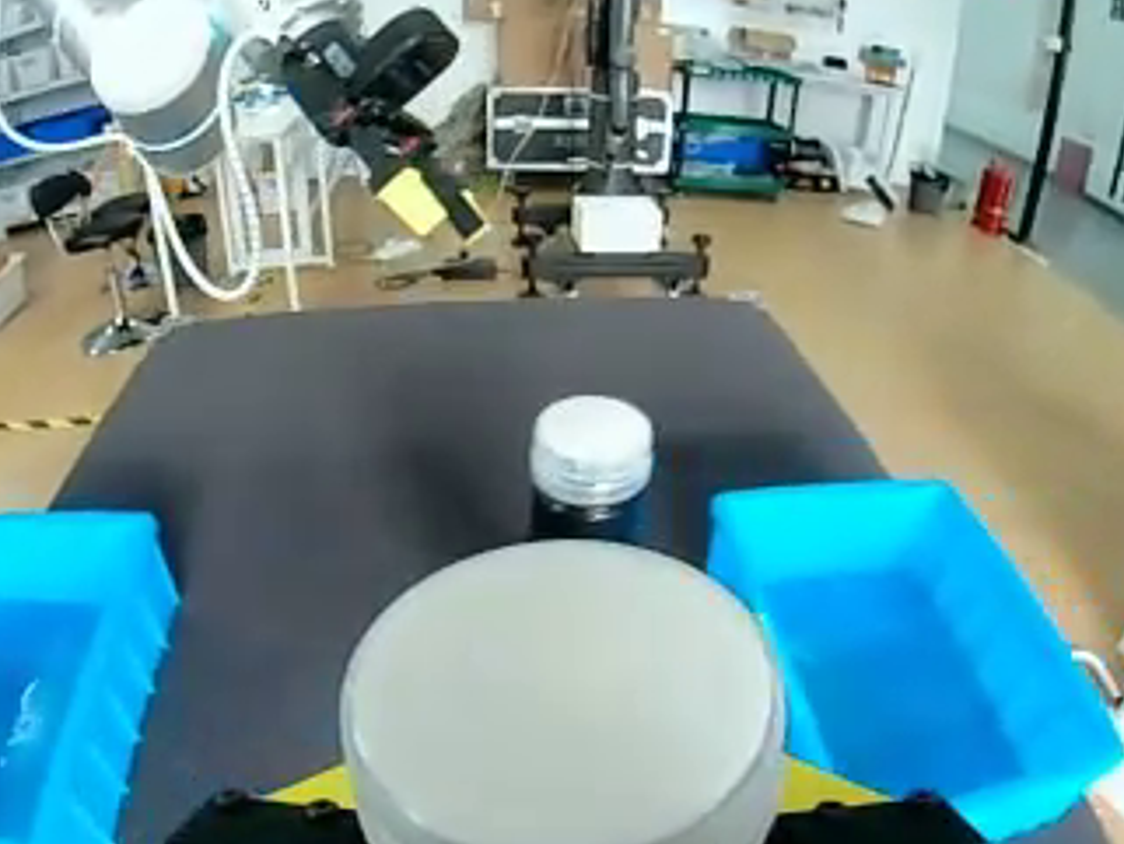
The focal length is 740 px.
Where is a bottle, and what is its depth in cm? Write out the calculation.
Location: (593, 439)
Endpoints: (530, 469), (653, 469)
Apparent span = 653 − 530 = 123 px
True span ≈ 4.0 cm
Depth = focal length × true span ÷ apparent span = 740 × 4.0 ÷ 123 = 24.1 cm
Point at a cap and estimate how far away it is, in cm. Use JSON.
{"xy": [562, 712], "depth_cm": 7.0}
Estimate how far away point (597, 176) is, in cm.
252.6
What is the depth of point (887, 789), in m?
0.348
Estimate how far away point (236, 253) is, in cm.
264.8
